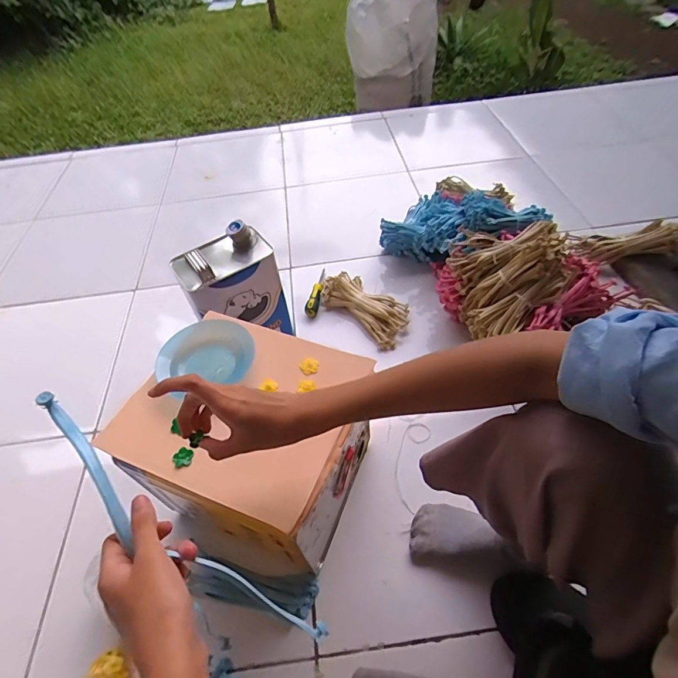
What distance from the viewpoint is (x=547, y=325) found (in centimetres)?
71.8

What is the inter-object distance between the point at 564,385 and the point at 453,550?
1.286 ft

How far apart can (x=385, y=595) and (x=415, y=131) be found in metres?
1.485

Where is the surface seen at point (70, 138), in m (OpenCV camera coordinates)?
(-1.313, -0.980, 2.017)

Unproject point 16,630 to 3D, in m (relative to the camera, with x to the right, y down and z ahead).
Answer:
(-0.498, 0.450, 0.635)

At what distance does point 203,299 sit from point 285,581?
0.456 meters

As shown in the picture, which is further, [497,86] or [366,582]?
[497,86]

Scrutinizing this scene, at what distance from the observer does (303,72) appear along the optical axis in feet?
7.639

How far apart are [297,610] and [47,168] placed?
1598 millimetres

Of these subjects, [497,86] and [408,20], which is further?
[497,86]

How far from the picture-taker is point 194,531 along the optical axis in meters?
0.645

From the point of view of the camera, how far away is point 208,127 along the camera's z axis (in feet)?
6.755

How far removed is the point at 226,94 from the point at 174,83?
44.9cm

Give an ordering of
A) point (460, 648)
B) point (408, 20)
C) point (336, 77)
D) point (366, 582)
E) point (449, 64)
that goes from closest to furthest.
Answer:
point (460, 648) → point (366, 582) → point (408, 20) → point (449, 64) → point (336, 77)

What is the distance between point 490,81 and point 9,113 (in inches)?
95.49

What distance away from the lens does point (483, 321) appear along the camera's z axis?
742 mm

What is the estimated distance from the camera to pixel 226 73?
7.695 ft

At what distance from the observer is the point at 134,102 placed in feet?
7.155

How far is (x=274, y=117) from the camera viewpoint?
205.9cm

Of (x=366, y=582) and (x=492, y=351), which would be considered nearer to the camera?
(x=492, y=351)

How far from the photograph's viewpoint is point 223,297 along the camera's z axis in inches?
28.10

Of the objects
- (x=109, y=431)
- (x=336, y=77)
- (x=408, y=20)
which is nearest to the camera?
(x=109, y=431)

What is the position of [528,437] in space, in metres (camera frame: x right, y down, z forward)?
(0.145, 0.076, 0.315)
